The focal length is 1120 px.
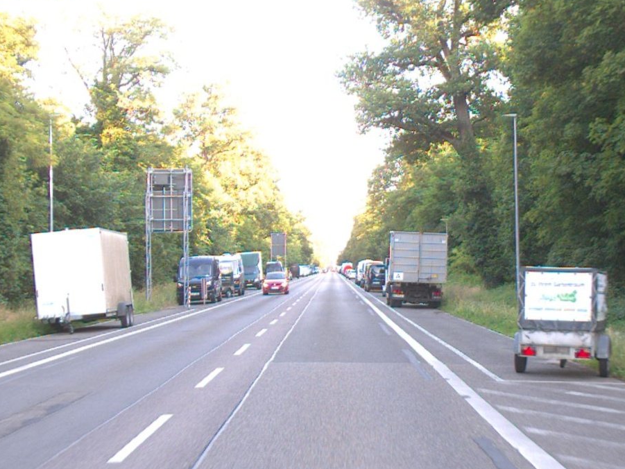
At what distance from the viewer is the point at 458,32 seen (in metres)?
69.5

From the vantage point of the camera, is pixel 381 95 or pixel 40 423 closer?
pixel 40 423

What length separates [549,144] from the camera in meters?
37.7

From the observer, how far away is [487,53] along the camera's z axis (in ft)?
223

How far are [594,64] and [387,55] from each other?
35132 mm

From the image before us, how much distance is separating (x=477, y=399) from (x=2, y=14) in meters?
35.9

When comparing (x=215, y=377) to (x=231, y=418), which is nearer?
(x=231, y=418)

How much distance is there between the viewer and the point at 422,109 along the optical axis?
223ft

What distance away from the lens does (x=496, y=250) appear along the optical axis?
69.5 m

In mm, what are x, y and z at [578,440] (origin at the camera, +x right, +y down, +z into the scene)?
(2548, 1881, 10621)

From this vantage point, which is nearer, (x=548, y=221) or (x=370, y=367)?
(x=370, y=367)

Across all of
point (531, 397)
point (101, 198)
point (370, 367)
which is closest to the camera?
point (531, 397)

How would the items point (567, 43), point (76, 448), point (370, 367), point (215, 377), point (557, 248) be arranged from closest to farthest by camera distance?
point (76, 448) < point (215, 377) < point (370, 367) < point (567, 43) < point (557, 248)

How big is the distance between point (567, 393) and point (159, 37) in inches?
2713

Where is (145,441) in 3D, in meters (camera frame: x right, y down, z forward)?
(-1.55, 1.83, 10.43)

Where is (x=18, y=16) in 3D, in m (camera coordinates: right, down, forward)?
(-11.73, -8.29, 45.40)

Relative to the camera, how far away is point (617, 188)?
34.2m

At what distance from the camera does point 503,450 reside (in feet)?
32.6

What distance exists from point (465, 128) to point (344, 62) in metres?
9.28

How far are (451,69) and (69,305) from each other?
143 ft

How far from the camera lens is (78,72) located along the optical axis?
79451mm

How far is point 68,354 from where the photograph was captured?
22.8m

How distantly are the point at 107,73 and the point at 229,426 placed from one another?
69.8 meters
